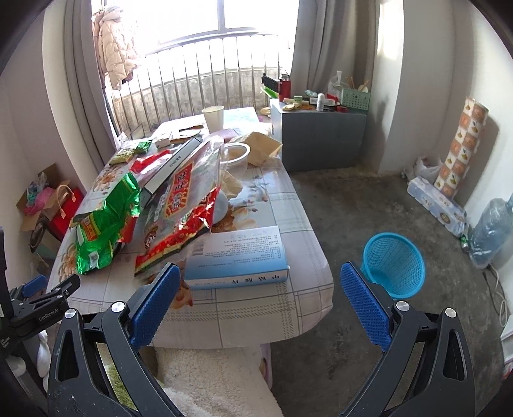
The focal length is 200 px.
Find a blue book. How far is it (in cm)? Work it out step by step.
Pixel: (237, 260)
Endpoints: (184, 266), (285, 252)
Apparent span = √((285 − 184)² + (266 − 252)²) = 102 px
Real span ≈ 11.8 cm
Distance from the camera = focal length × real span ÷ apparent span = 200 × 11.8 ÷ 102 = 23.1 cm
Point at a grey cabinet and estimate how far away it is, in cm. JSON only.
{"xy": [320, 138], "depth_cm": 106.3}
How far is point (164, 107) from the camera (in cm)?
194.6
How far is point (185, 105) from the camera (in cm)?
198.6
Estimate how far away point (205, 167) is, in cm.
24.8
